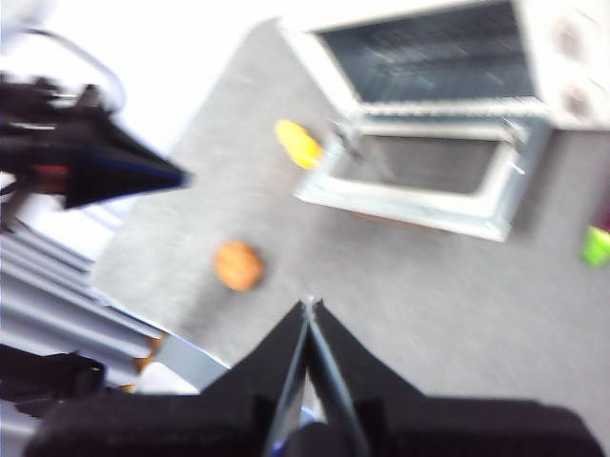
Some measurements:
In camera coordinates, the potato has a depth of 0.60 metres.
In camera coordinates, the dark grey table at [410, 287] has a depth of 0.50 metres.
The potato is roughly 0.08 metres across.
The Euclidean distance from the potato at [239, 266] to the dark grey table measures 0.24 metres.
